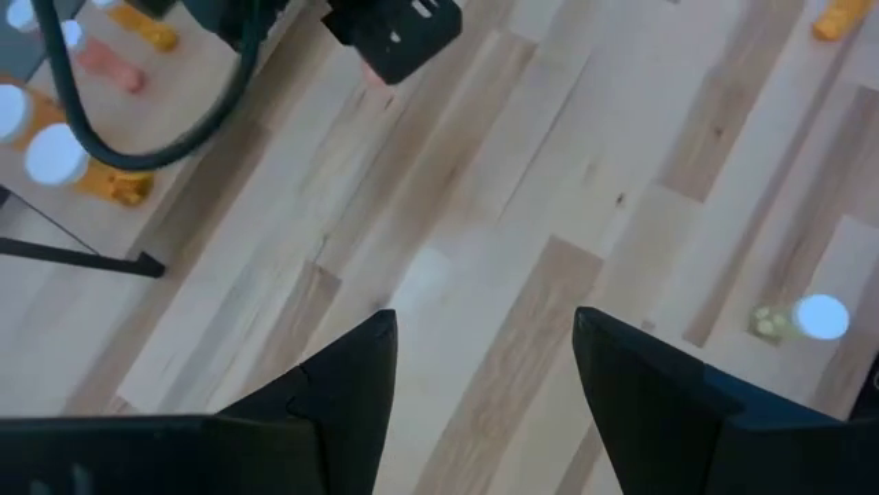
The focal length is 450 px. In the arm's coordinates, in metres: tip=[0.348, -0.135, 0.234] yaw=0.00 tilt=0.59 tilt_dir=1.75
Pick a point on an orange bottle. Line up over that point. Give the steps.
Orange bottle: at (102, 62)
Spot straight below the gripper: (496, 346)
Gap right in the image ≈ -0.308 m
Gap up in the image ≈ 0.224 m
Image right, in the arm's axes = (cos(yaw), sin(yaw)) = (cos(0.00), sin(0.00)) = (1.000, 0.000)
Image up, in the arm's axes = (-sin(yaw), cos(yaw)) = (0.000, 1.000)
Move = gap right × image right + gap up × image up = -0.308 × (1.000, 0.000) + 0.224 × (0.000, 1.000) = (-0.308, 0.224) m
Target = tip + move = (0.348, -0.135) + (-0.308, 0.224) = (0.040, 0.089) m
Distance to move = √((-0.308)² + 0.224²) = 0.381 m
Lined up already (within 0.02 m)? 0.381 ≥ 0.02, so no
